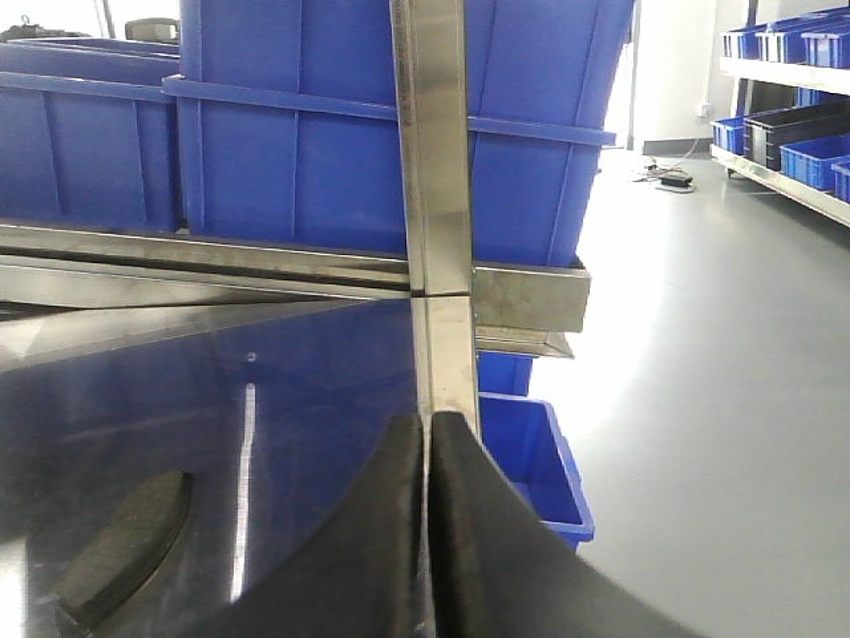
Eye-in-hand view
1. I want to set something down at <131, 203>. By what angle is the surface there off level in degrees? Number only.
88
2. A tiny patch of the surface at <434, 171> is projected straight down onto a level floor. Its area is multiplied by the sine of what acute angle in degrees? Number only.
1
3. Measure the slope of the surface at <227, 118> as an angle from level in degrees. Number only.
85
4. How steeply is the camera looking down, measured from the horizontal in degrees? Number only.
24
